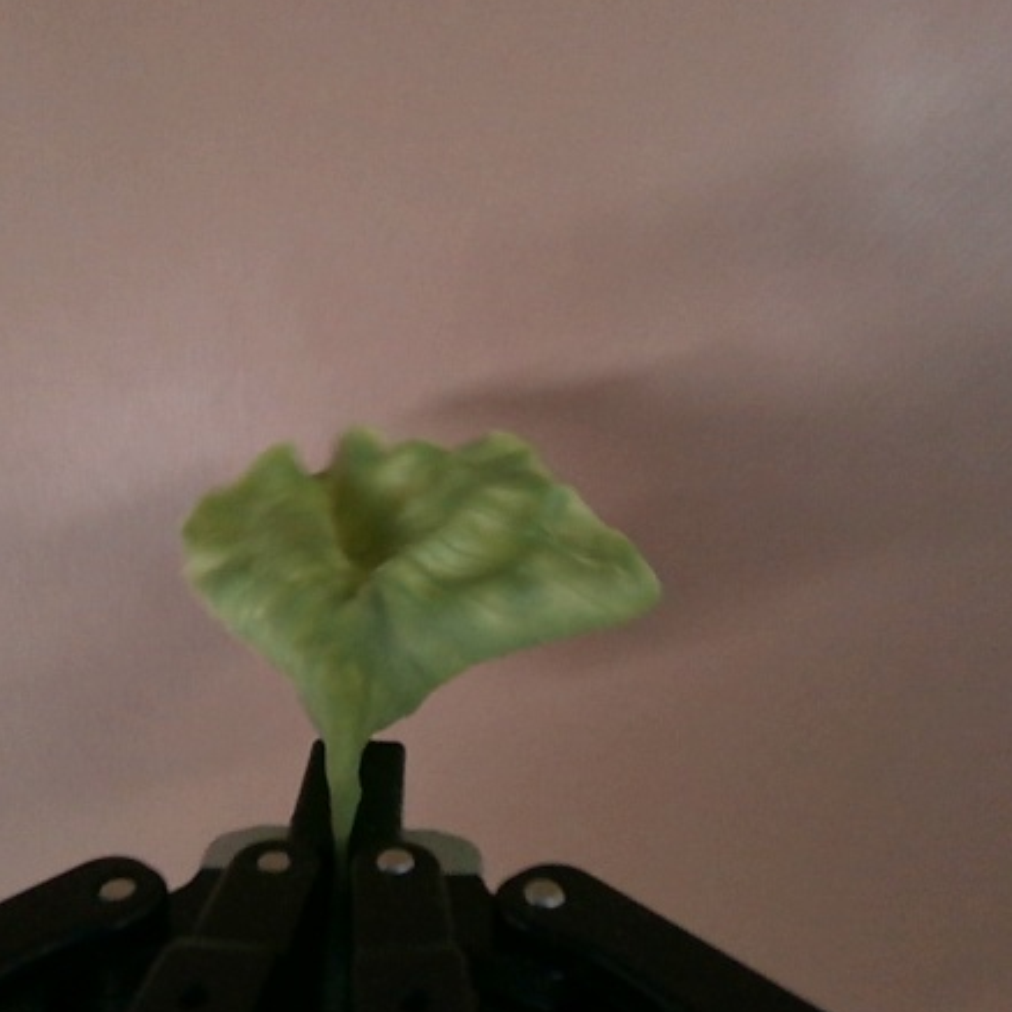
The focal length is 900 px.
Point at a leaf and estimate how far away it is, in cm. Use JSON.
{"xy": [408, 563], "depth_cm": 16.7}
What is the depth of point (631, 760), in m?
0.304
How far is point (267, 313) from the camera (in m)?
0.293
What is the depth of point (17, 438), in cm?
30.7
